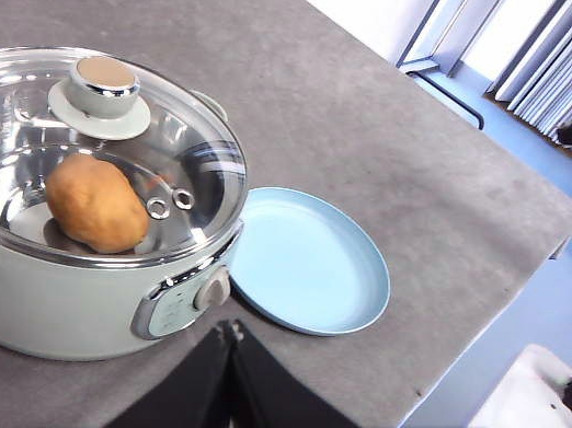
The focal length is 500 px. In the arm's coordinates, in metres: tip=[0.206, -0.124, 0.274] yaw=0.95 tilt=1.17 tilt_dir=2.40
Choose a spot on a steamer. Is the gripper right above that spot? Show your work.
Steamer: pixel (69, 290)
Spot straight below the gripper: below the image
Gap right in the image ~ -0.060 m
Gap up in the image ~ 0.122 m
Image right, in the arm's axes = (cos(yaw), sin(yaw)) = (cos(0.95), sin(0.95)) = (0.582, 0.813)
Image up, in the arm's axes = (-sin(yaw), cos(yaw)) = (-0.813, 0.582)
Move = gap right * image right + gap up * image up = -0.060 * (0.582, 0.813) + 0.122 * (-0.813, 0.582) = (-0.134, 0.022) m
New position = tip + move = (0.206, -0.124) + (-0.134, 0.022) = (0.072, -0.102) m
Length of the move = sqrt((-0.134)**2 + 0.022**2) = 0.136 m
Lined up (within 0.02 m)? 0.136 >= 0.02, so no
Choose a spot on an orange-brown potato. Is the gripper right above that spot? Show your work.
Orange-brown potato: pixel (98, 203)
Spot straight below the gripper: below the image
Gap right in the image ~ -0.059 m
Gap up in the image ~ 0.217 m
Image right, in the arm's axes = (cos(yaw), sin(yaw)) = (cos(0.95), sin(0.95)) = (0.582, 0.813)
Image up, in the arm's axes = (-sin(yaw), cos(yaw)) = (-0.813, 0.582)
Move = gap right * image right + gap up * image up = -0.059 * (0.582, 0.813) + 0.217 * (-0.813, 0.582) = (-0.211, 0.078) m
New position = tip + move = (0.206, -0.124) + (-0.211, 0.078) = (-0.005, -0.046) m
Length of the move = sqrt((-0.211)**2 + 0.078**2) = 0.225 m
Lined up (within 0.02 m)? 0.225 >= 0.02, so no
